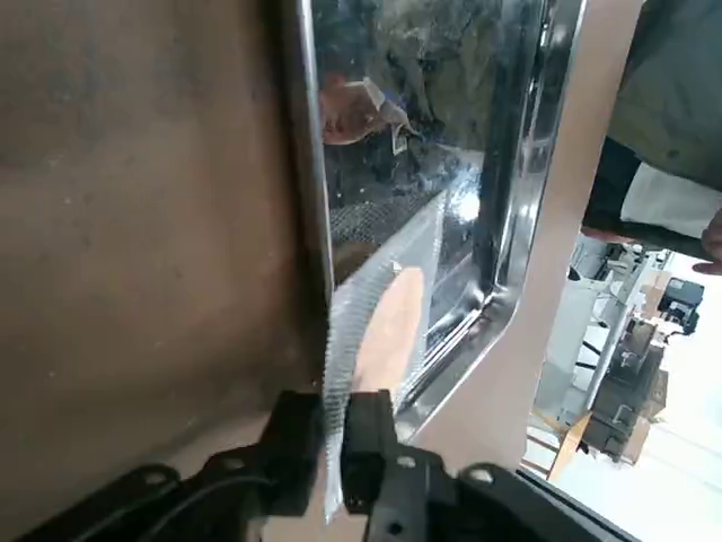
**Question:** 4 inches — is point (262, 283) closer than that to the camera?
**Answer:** No.

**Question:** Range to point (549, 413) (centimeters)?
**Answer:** Roughly 266.6 centimeters.

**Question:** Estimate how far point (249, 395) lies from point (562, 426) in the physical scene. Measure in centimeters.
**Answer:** Roughly 282.3 centimeters.

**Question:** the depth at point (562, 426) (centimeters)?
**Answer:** Roughly 257.2 centimeters.

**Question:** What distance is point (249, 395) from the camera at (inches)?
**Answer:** Roughly 6.7 inches.

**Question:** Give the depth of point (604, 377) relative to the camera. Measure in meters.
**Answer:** Roughly 2.404 meters.

